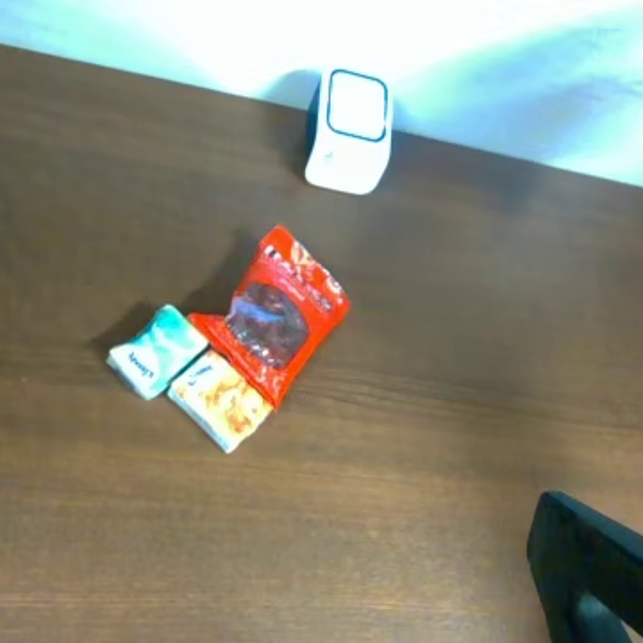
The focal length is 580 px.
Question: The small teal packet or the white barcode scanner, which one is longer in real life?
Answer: the white barcode scanner

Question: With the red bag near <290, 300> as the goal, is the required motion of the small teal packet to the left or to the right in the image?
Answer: right

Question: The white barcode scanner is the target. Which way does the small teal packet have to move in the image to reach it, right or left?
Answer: right

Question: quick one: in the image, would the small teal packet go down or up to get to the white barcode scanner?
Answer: up

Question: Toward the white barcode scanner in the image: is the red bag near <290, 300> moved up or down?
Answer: up

